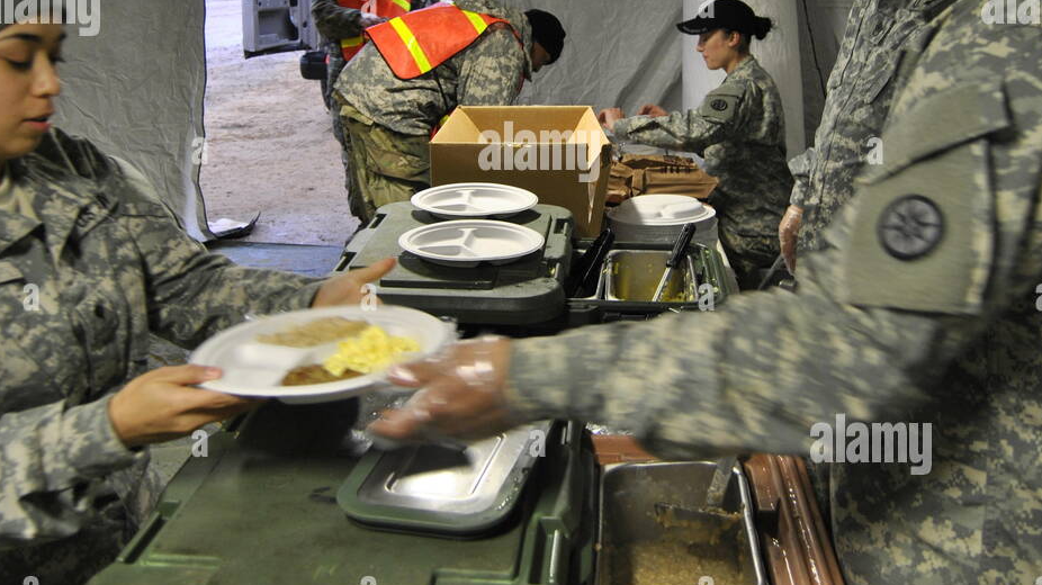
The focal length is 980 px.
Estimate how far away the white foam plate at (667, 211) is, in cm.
355.7
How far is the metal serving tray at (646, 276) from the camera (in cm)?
299.2
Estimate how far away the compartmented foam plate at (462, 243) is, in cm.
238.7
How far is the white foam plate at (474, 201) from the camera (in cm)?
283.2
